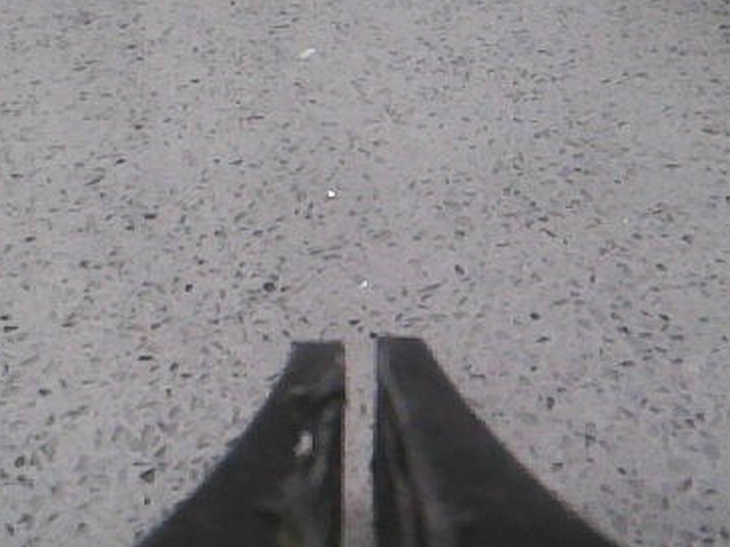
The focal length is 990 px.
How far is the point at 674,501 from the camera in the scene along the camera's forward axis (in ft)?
0.535

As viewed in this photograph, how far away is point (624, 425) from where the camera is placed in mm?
174

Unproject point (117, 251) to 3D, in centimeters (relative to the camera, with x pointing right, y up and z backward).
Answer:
(-5.1, 0.5, -20.4)

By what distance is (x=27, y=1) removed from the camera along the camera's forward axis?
28.7 cm

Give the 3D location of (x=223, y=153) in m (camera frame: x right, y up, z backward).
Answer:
(-0.033, 0.028, -0.231)

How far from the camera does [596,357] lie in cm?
18.6

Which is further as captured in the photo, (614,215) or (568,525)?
(614,215)

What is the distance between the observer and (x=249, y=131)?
238mm

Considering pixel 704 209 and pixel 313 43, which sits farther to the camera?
pixel 313 43

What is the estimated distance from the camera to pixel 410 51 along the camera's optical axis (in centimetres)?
27.0

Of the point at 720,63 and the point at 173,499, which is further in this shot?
the point at 720,63

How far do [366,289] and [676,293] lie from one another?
62 mm

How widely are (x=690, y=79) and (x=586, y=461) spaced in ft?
0.442

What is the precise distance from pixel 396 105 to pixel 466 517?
18.4 cm

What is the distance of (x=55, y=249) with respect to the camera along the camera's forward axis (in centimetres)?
20.4

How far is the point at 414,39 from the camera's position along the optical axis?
27.5 cm

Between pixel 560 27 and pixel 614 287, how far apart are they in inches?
4.40

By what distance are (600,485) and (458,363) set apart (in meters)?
0.033

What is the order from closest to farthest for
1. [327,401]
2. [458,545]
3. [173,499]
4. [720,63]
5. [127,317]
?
1. [458,545]
2. [327,401]
3. [173,499]
4. [127,317]
5. [720,63]

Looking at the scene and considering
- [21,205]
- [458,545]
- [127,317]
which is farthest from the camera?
[21,205]

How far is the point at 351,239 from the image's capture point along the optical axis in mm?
209

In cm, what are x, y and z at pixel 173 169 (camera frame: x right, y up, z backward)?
(-4.4, 2.4, -22.6)

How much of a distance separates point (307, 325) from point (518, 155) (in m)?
0.075
